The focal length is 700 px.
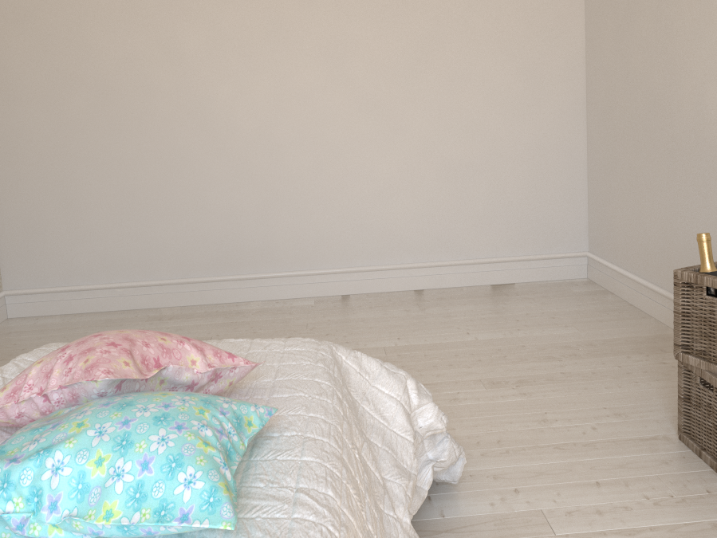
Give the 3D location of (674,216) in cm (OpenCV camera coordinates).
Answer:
(139, -23, 307)

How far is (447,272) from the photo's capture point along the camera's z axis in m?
4.09

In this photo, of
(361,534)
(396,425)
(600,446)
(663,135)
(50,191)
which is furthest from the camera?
(50,191)

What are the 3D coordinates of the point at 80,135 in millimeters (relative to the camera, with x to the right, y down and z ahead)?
(-1521, -732, 3811)

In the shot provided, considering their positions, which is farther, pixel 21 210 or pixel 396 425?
pixel 21 210

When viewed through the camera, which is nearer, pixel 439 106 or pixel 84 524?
pixel 84 524

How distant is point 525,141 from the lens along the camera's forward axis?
13.0 ft

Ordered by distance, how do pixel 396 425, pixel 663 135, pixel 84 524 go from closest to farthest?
pixel 84 524 < pixel 396 425 < pixel 663 135

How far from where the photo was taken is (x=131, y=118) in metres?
3.81

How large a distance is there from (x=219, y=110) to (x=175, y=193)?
0.53m

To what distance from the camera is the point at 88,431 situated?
0.95 m

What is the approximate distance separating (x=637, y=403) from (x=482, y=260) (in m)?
1.73

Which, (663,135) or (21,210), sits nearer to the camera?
(663,135)

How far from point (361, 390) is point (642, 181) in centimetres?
227

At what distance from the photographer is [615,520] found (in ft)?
5.91

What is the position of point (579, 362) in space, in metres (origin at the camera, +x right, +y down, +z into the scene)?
(0.88, 0.37, 2.85)

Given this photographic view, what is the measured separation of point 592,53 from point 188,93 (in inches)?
88.1

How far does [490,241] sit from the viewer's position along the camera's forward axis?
4.07 metres

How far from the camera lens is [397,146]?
3925mm

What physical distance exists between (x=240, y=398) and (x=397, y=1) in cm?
296

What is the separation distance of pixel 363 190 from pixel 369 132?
1.09ft

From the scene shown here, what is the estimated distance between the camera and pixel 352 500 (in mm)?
1133

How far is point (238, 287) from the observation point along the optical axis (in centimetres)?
404
